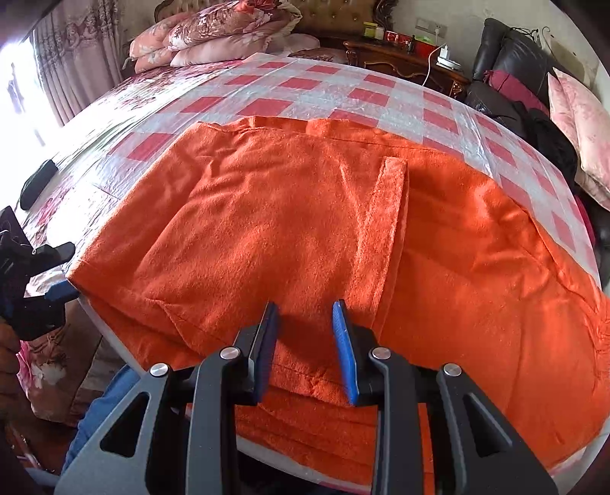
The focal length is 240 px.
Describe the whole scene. A large orange cloth with a folded edge lies on a red-and-white checked covering, with dark gripper jaws in front of it. Behind it are folded pink floral bedding, a tufted headboard and a dark wooden bedside cabinet with small items on top. A curtain hangs by a bright window on the left, and pink cushions rest on black seating on the right.
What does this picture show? A gripper with two blue-tipped jaws is held in front of a large piece of orange fabric spread out in a bedroom.
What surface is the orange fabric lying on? It is lying on a red-and-white checked covering.
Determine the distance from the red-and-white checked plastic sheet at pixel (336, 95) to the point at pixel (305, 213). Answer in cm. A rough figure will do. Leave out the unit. 25
